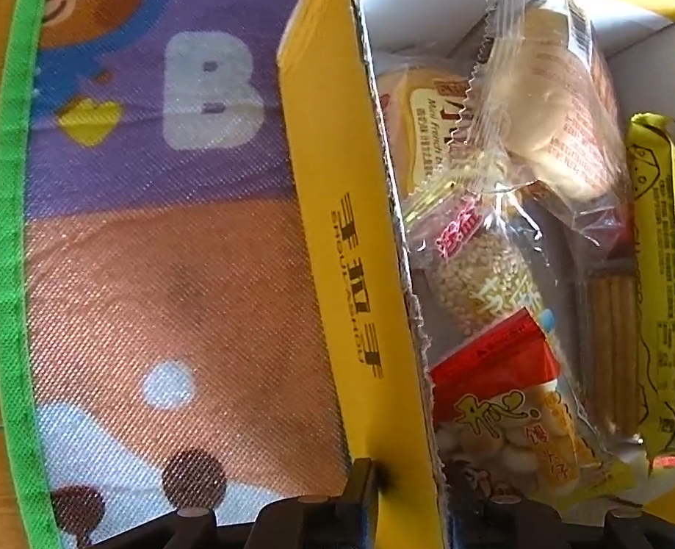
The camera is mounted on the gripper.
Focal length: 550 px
Locate the red-topped biscuit bag and estimate the distance from the camera (mm). Answer: (505,401), 158 mm
Estimate the camera's range to the sesame snack. Answer: approximately 162 mm
Which is the closer of the two, pixel (652,413) or pixel (574,449)? Answer: pixel (574,449)
Compute the depth of the colourful mat seen at (145,268) in camera coordinates. Answer: approximately 172 mm
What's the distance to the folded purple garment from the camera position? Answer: folded purple garment not found
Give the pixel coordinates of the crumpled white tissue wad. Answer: not in this picture
Looking at this photo, what's the depth of pixel (546,95)? Answer: approximately 140 mm
